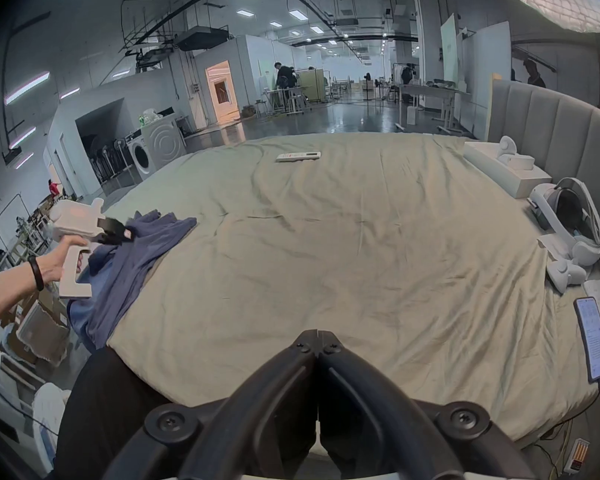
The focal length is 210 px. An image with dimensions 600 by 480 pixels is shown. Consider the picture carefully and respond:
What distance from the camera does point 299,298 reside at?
293mm

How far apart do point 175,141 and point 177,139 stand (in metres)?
0.048

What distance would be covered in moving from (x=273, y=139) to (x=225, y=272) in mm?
911

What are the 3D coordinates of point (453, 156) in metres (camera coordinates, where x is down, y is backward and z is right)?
(-0.306, -0.596, 0.549)

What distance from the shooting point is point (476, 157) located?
50.8 centimetres

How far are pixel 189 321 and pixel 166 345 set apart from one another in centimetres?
5.4

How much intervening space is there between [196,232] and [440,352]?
52.0 cm

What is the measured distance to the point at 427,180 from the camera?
0.491 meters

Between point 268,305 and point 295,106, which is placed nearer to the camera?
point 268,305

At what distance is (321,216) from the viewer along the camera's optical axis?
0.432 metres

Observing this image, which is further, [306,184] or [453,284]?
[306,184]

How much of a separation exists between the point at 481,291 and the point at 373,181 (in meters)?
0.378

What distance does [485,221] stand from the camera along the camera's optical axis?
335 millimetres

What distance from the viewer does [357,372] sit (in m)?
0.068

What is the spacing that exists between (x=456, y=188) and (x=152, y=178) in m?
1.451

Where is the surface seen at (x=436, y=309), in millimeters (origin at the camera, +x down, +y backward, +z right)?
(93, -235, 180)

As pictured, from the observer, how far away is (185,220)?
1.634 feet

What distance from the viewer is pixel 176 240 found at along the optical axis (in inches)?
17.97

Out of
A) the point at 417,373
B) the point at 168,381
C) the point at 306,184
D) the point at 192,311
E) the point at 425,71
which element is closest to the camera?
the point at 417,373

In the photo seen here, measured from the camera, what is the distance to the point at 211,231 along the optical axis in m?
0.458

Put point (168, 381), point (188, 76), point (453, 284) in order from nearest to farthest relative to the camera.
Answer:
point (168, 381) → point (453, 284) → point (188, 76)

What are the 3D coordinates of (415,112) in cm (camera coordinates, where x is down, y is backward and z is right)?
(-226.3, -294.1, 198.3)
